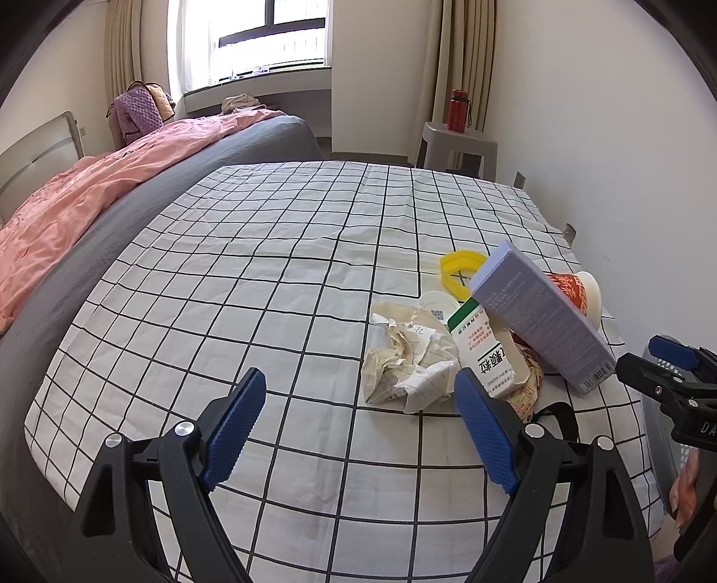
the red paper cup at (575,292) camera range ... 18.4 centimeters
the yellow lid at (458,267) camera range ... 28.9 centimeters
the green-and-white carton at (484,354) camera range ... 16.4 centimeters
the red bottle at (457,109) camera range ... 83.0 centimeters
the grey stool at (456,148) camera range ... 86.6 centimeters
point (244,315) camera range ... 23.7 centimeters
